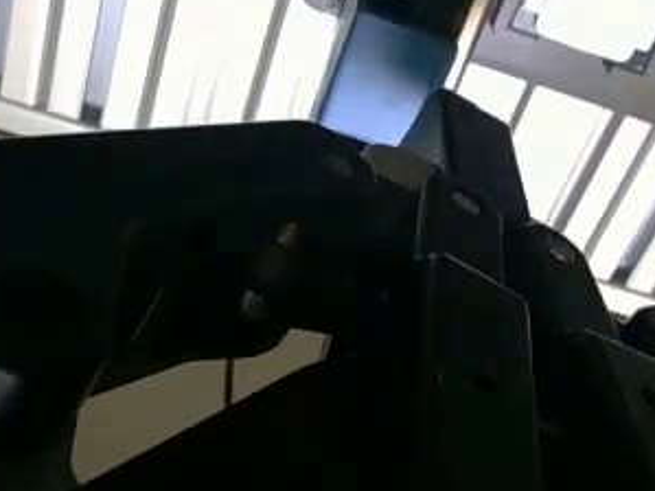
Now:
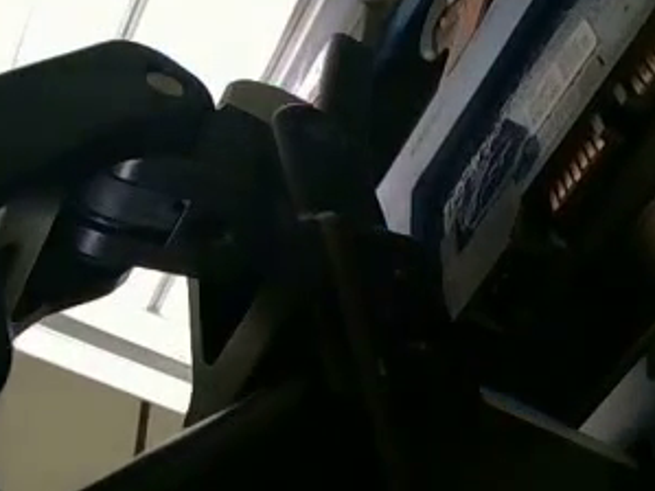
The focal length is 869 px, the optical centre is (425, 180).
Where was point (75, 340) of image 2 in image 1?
hidden
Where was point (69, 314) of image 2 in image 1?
hidden
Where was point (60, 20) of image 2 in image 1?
out of view
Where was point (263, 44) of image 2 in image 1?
out of view
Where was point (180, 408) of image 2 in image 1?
hidden
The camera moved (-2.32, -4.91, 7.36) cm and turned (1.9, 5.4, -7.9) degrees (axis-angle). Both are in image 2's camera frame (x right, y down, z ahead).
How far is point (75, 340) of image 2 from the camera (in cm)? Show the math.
Match in image 1: hidden, so can't triangulate
Depth by eye ≈ 28.3 cm
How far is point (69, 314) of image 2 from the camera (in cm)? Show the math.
Match in image 1: hidden, so can't triangulate
Depth by eye ≈ 27.8 cm
